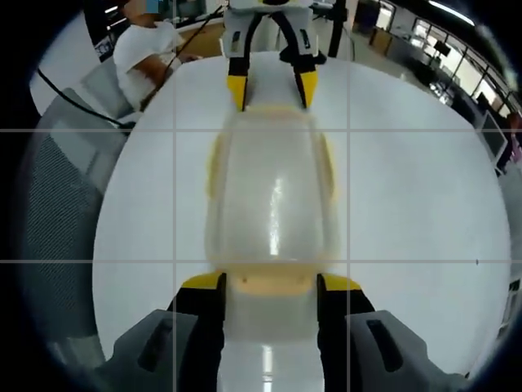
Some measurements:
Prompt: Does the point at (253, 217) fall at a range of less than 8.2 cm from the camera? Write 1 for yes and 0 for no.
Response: 0

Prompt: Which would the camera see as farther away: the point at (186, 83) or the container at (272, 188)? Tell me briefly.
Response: Probably the point at (186, 83).

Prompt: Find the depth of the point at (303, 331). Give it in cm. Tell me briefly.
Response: It's 10.7 cm away.

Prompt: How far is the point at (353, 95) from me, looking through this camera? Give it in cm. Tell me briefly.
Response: The camera is 22.3 cm from the point at (353, 95).

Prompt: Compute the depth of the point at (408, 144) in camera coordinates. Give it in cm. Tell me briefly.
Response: The camera is 18.4 cm from the point at (408, 144).

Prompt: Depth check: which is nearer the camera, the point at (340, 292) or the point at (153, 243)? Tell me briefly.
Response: Closer: the point at (340, 292)

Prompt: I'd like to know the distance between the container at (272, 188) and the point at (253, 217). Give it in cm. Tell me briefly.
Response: Around 3.2 cm, point to point.

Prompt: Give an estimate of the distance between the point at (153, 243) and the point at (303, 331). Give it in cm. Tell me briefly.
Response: ~15.6 cm

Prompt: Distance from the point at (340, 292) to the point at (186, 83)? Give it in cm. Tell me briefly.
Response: I get 37.7 cm.

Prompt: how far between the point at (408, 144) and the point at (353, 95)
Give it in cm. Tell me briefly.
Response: Somewhere around 11.8 cm.

